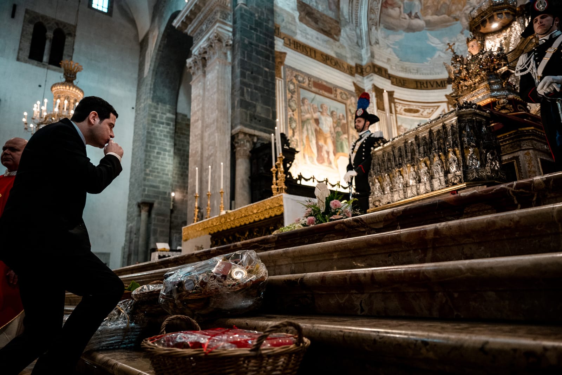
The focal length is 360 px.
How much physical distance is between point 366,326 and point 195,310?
3.38 feet

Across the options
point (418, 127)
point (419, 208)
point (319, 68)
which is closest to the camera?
point (419, 208)

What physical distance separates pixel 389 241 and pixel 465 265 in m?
0.55

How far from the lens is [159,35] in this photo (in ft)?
45.2

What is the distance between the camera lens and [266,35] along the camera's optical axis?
9.76 meters

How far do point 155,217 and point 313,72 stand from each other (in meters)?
7.44

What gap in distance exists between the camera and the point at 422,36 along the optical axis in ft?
43.7

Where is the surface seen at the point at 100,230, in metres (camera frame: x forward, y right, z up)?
(13.57, -6.76, -1.61)

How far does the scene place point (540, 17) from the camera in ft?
10.7

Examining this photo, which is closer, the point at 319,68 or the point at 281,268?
the point at 281,268

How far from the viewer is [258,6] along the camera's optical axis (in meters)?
9.77

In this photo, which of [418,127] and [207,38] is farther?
[207,38]

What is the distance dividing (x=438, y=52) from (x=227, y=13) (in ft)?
26.6

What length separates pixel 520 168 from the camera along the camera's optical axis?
14.5ft

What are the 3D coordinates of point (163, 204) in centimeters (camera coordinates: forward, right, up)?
(1347, -437, -63)

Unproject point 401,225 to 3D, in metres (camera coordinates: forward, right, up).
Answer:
(2.40, 0.80, -0.25)

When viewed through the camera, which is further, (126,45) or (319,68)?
(126,45)

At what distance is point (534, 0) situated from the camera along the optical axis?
3373 millimetres

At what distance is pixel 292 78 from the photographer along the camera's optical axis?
10.3 metres

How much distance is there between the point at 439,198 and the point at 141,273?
312cm

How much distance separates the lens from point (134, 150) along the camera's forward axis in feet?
47.4

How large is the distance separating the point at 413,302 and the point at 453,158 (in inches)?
105

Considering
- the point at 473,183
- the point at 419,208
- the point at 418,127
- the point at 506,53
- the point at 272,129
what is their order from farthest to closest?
the point at 272,129
the point at 506,53
the point at 418,127
the point at 473,183
the point at 419,208
